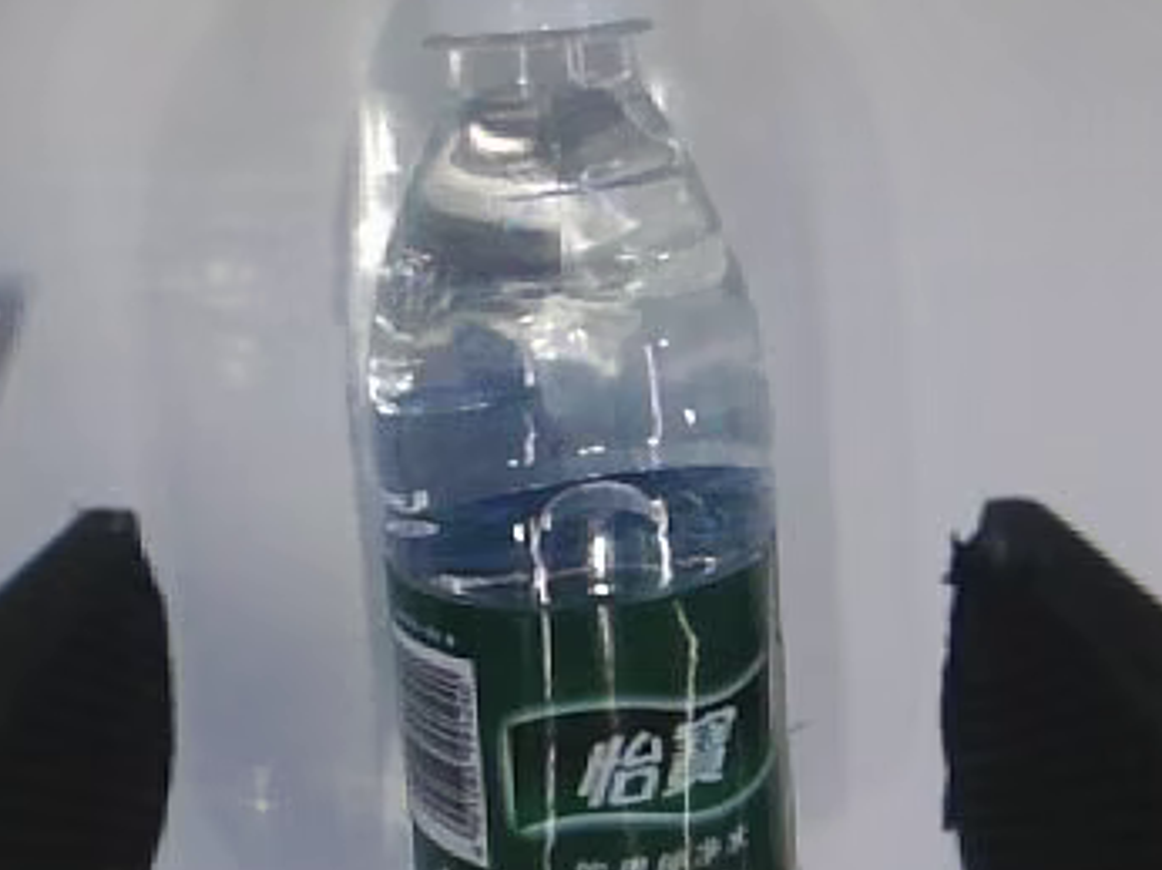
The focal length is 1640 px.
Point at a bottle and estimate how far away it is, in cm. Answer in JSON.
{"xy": [565, 354], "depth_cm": 23.1}
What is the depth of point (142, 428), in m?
0.272
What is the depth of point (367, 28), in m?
0.266
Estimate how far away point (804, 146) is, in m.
0.280
